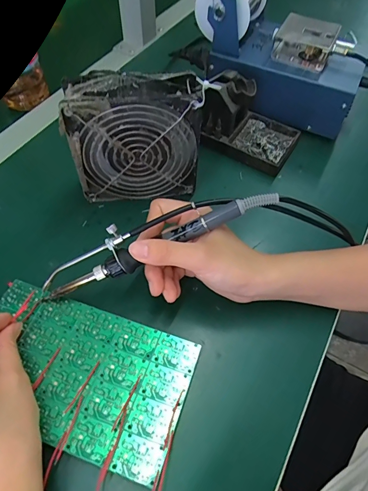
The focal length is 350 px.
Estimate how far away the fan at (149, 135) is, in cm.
34.4
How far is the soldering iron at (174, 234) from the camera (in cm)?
27.9
